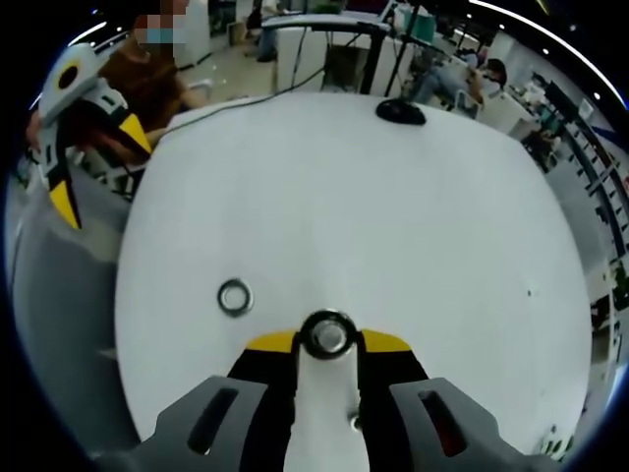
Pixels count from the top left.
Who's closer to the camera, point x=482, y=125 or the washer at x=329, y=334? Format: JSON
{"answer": "washer at x=329, y=334"}
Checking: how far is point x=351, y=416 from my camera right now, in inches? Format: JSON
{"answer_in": 5.4}
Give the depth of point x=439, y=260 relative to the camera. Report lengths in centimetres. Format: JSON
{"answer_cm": 21.6}
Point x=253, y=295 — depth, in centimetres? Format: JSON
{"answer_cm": 18.2}
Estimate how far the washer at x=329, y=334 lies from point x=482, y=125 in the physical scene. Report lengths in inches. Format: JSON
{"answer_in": 29.2}
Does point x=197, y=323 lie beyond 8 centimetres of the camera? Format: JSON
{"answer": true}
